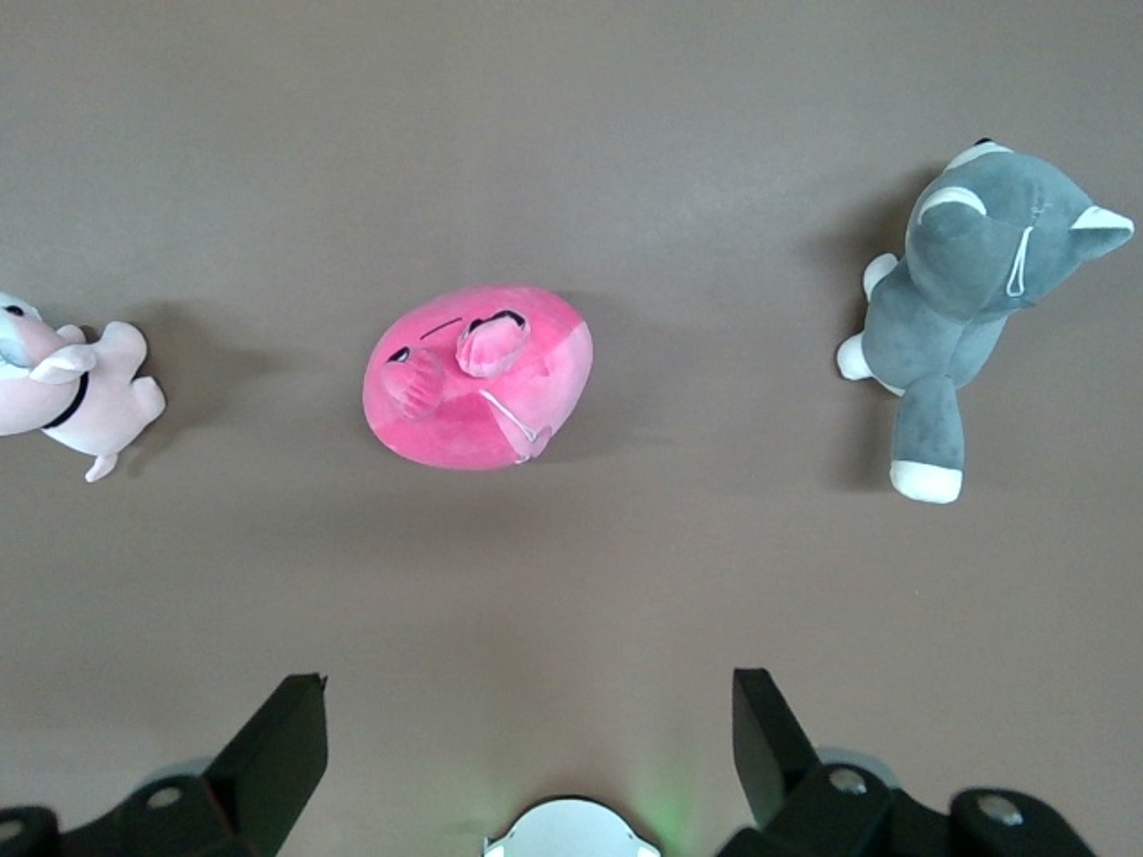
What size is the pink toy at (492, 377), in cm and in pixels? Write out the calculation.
Real size ≈ 17.1 cm
Edges: (365, 377), (586, 377)
Size in pixels = 586 − 365 = 221 px
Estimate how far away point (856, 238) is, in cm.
60.6
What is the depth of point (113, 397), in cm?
60.3
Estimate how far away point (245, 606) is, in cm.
69.9
